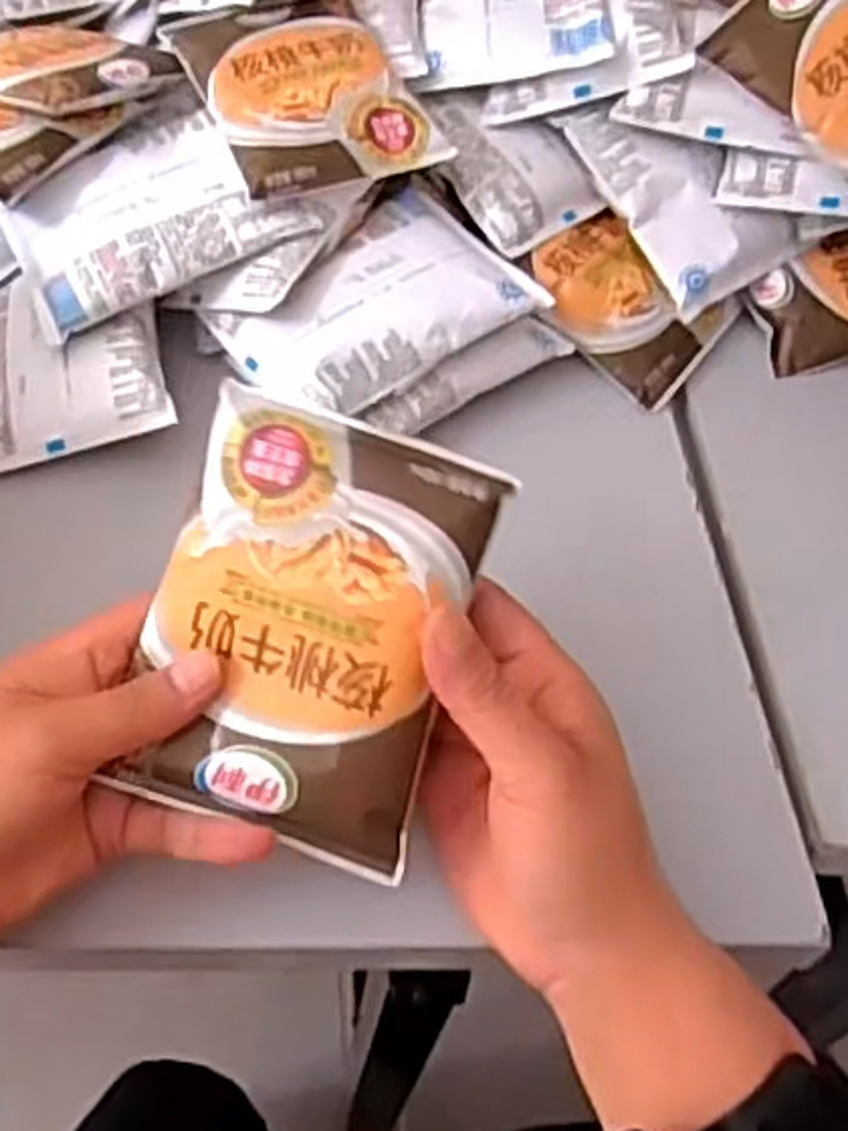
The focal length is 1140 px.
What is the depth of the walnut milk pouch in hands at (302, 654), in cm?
35.5
